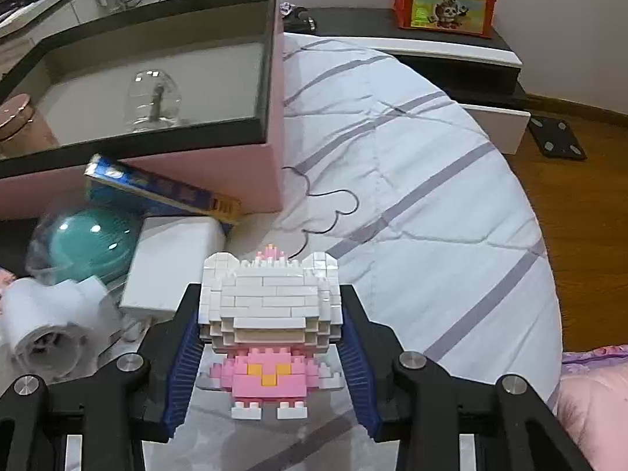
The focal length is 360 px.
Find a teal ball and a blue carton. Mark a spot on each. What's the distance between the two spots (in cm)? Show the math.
Teal ball: at (89, 238), depth ≈ 16.7 cm
Blue carton: at (165, 189), depth ≈ 17.0 cm
Difference in the image plane ≈ 4.8 cm
Depth difference = 17.0 - 16.7 = 0.3 cm
Total distance = √(difference in the image plane² + depth difference²) = √(4.8² + 0.3²) = 4.8 cm
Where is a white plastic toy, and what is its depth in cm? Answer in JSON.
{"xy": [43, 325], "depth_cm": 11.7}
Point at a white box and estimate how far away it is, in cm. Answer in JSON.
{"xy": [173, 273], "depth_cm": 15.5}
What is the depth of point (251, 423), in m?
0.123
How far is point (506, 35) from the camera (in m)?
1.093
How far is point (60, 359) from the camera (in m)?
0.129
